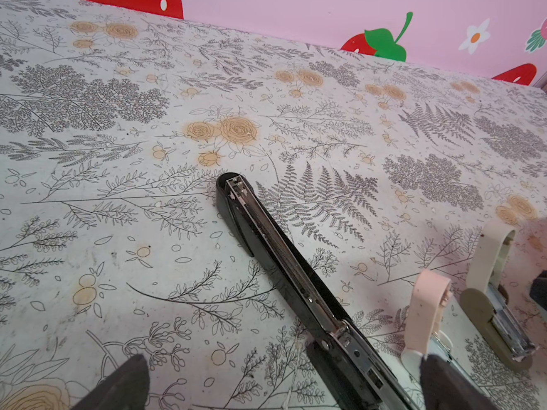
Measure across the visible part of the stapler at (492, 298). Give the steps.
True span ≈ 9.9 cm
Edge pixels: (481, 234), (505, 365)
Apparent span = √((505 − 481)² + (365 − 234)²) = 133 px
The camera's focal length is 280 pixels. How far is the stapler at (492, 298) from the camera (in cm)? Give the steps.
Distance = focal length × true span ÷ apparent span = 280 × 9.9 ÷ 133 = 20.8 cm
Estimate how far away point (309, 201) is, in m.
0.276
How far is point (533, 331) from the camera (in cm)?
25.0
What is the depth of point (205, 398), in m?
0.165
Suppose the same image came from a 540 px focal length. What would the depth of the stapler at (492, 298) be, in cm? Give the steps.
Distance = focal length × true span ÷ apparent span = 540 × 9.9 ÷ 133 = 40.2 cm
